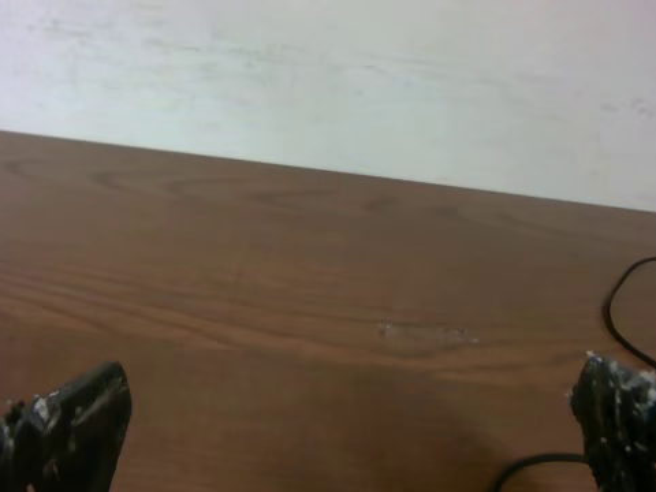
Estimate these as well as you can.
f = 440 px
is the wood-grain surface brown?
yes, it's brown

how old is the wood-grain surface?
can't tell from the photo

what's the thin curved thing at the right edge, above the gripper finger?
a black cable or cord

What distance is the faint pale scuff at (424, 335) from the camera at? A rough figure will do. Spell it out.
thirty-five centimetres

